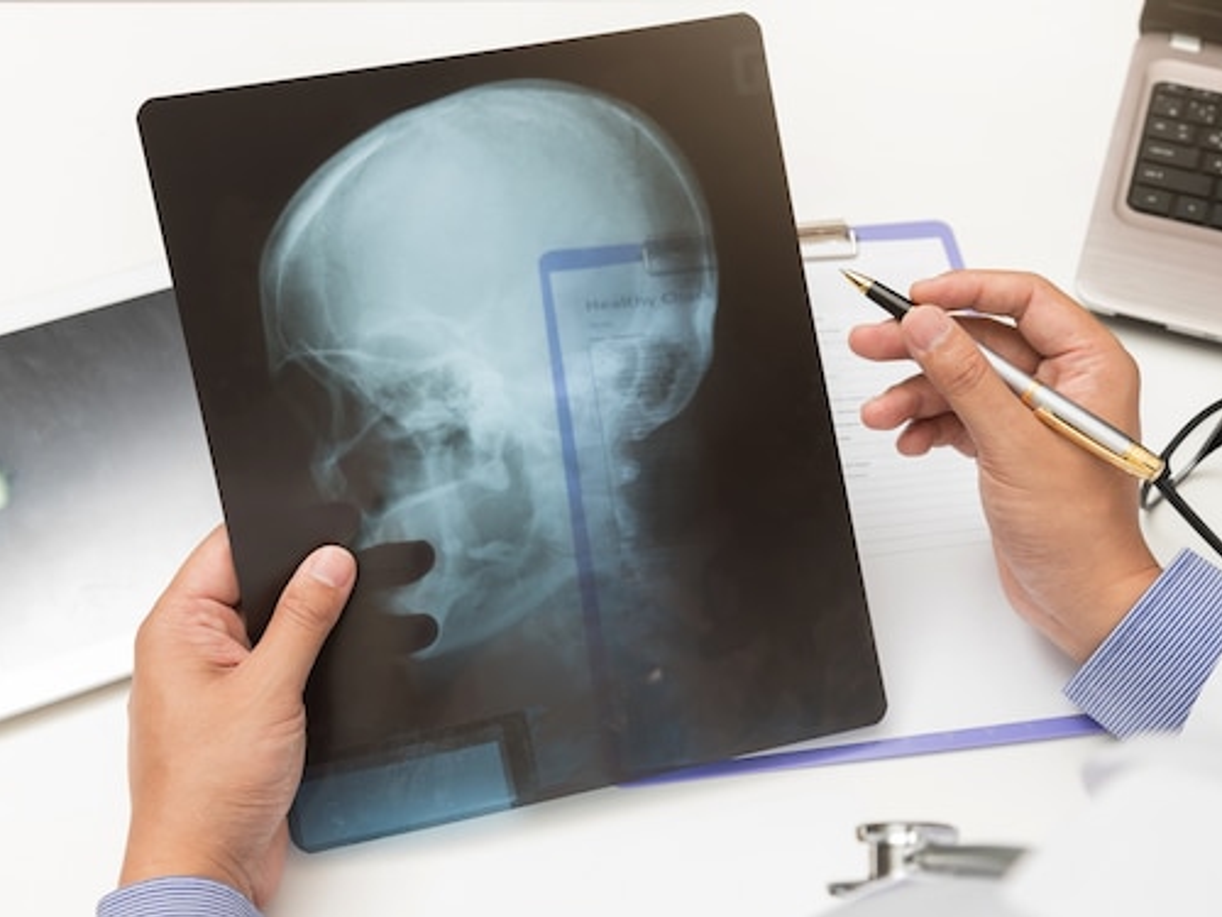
(1) In this picture, how far from the camera is the silver pen at x=1042, y=399? I need it in cm. Round it.
Solution: 98 cm.
(2) Guess how far the x-ray film is from the lens. I need it in cm. Round it.
Solution: 96 cm.
(3) How far apart are the x-ray film at x=524, y=414 and the silver pen at x=1042, y=399 in real space, point to point? I need it in cm. Round it.
Solution: 22 cm.
(4) Give me the depth of the blue clipboard. I need it in cm. Round it.
Solution: 103 cm.
(5) Please report the distance between the lens and pixel x=590, y=304. I need it in cm. Round it.
Solution: 97 cm.
(6) Give the depth of the white paper form relative to the camera. I need it in cm. Round it.
Solution: 103 cm.
